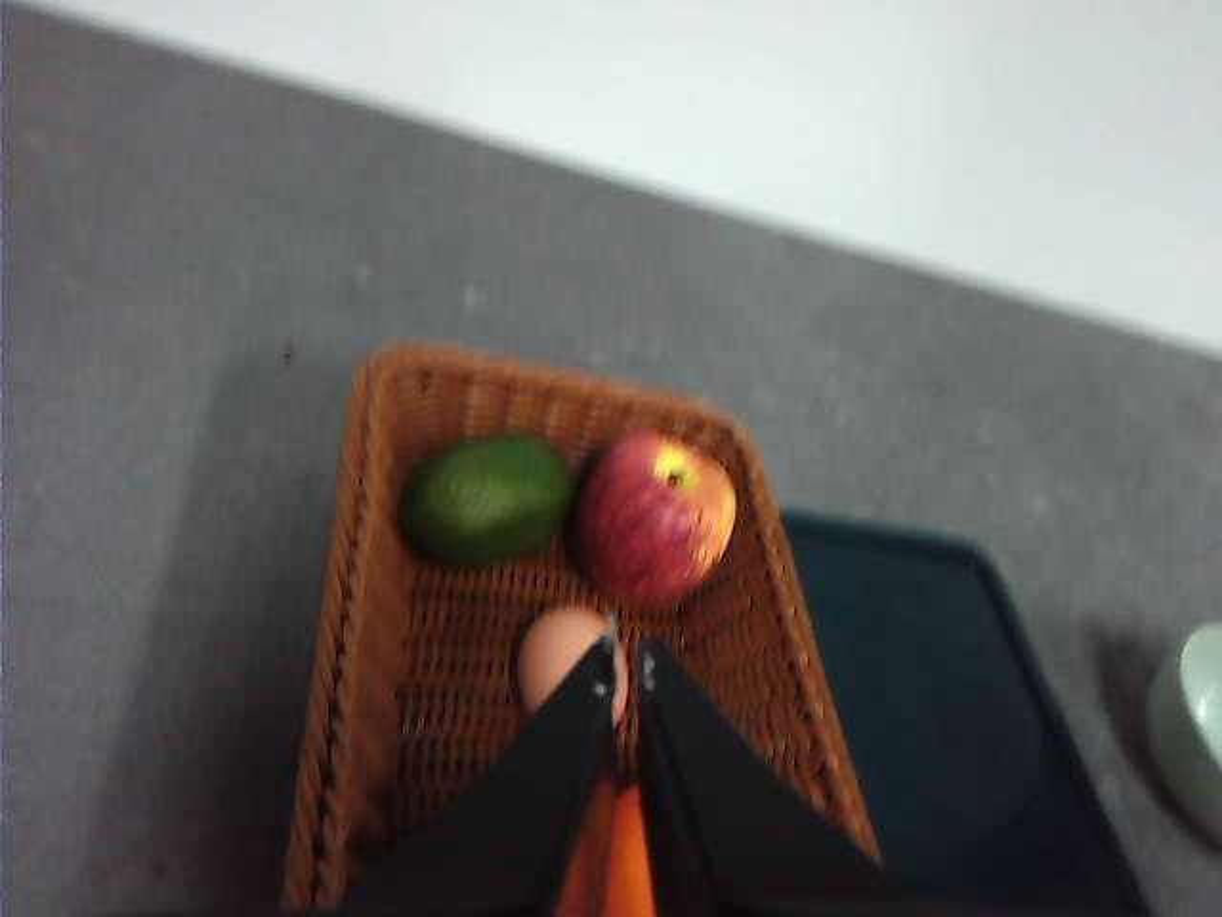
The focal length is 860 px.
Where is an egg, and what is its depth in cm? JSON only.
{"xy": [562, 631], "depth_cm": 34.6}
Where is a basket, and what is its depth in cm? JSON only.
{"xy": [413, 702], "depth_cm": 34.2}
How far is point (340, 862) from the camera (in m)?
0.25
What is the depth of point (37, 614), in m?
0.32
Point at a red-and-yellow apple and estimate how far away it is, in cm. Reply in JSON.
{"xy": [655, 505], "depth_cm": 36.6}
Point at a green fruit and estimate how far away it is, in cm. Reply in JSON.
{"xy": [485, 501], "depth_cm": 35.6}
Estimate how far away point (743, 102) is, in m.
0.67
